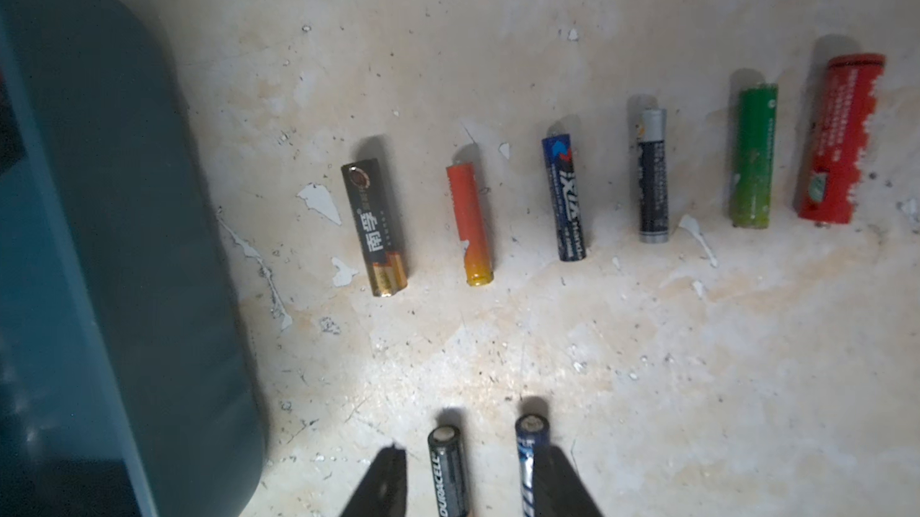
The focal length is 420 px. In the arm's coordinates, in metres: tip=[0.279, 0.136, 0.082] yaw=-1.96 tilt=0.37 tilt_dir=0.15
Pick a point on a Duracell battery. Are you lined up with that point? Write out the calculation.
Duracell battery: at (451, 492)
Where the gripper would land: (499, 343)
Error right in the image: about -0.016 m
Error up in the image: about -0.055 m
Image right, in the arm's axes = (cos(yaw), sin(yaw)) = (cos(-1.96), sin(-1.96)) = (-0.379, -0.925)
Image up, in the arm's axes = (-sin(yaw), cos(yaw)) = (0.925, -0.379)
Move = error right * image right + error up * image up = -0.016 * (-0.379, -0.925) + (-0.055) * (0.925, -0.379) = (-0.045, 0.036) m
Goal = tip + move = (0.279, 0.136) + (-0.045, 0.036) = (0.234, 0.172) m
Length of the move = sqrt((-0.045)^2 + 0.036^2) = 0.058 m
Lined up (within 0.02 m)? 0.058 >= 0.02, so no
